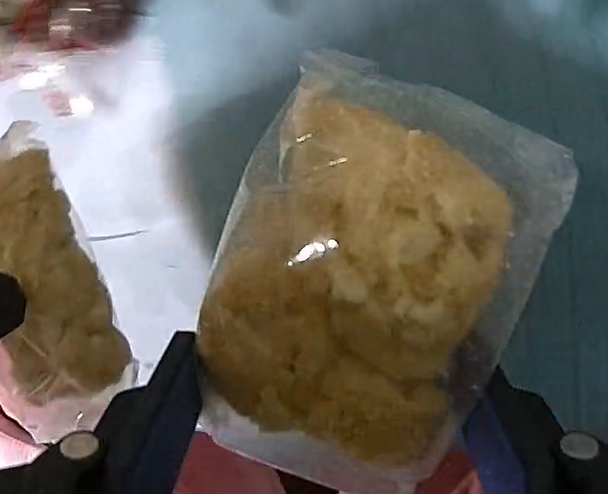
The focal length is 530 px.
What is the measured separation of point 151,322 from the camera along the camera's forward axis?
0.834ft

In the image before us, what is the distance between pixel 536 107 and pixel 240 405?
0.376 ft

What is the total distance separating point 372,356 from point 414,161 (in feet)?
0.118

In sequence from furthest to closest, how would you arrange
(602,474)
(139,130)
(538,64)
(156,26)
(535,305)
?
(139,130) → (156,26) → (535,305) → (538,64) → (602,474)

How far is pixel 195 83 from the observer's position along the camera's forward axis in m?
0.192

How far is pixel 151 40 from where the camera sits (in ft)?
0.641

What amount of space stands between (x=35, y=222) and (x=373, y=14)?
0.121 metres

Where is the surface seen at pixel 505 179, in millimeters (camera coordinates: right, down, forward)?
(35, -11, 86)

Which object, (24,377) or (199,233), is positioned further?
(199,233)

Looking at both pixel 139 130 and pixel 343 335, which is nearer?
pixel 343 335

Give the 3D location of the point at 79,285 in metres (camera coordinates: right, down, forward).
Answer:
(-0.067, 0.012, 0.149)

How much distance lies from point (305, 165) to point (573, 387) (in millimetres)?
134

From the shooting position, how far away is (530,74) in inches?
5.42

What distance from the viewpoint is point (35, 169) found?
14.2cm

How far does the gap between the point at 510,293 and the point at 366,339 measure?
0.090 ft

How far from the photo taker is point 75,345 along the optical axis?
0.147m

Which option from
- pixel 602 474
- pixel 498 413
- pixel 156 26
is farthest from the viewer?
pixel 156 26

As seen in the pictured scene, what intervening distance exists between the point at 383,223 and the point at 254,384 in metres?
0.042

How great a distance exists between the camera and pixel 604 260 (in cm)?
14.6

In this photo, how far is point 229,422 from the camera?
0.110 m

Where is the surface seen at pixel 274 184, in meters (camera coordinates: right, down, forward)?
(-0.006, -0.012, 0.099)

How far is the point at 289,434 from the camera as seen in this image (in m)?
0.105

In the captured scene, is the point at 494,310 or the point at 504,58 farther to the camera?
the point at 504,58
